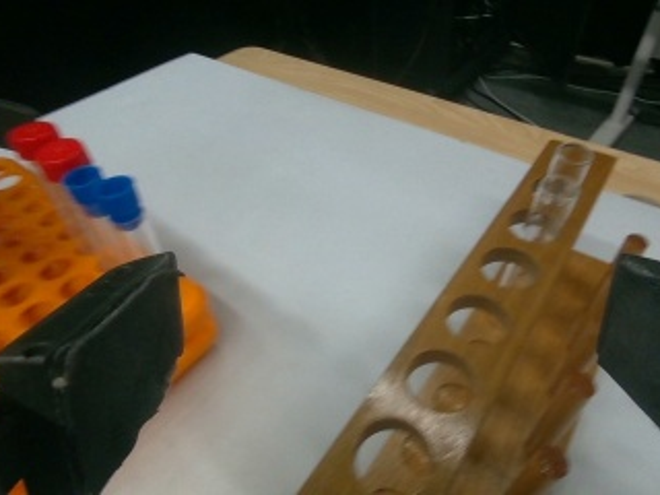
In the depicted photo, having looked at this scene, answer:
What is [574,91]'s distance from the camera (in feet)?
5.686

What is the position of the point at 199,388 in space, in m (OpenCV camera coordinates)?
(-0.071, 0.077, 0.246)

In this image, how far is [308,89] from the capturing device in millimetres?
539

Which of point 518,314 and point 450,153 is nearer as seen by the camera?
point 518,314

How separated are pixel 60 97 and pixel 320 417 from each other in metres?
1.079

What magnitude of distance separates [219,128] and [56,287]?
255 mm

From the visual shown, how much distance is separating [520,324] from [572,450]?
9.4 centimetres

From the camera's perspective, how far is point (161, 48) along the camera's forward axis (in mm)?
1230

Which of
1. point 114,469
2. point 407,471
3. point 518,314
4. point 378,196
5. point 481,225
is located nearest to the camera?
point 114,469

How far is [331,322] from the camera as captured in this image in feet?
0.885

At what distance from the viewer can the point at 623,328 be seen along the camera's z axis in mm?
79

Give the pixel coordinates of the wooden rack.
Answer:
[483,341]

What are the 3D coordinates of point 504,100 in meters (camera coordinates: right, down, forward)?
(0.681, -0.576, 1.722)

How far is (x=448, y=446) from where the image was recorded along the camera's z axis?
0.426 feet

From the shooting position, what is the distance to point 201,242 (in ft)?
1.085

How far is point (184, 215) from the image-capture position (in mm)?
354

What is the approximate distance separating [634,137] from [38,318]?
5.724ft

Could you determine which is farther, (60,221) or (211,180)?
(211,180)
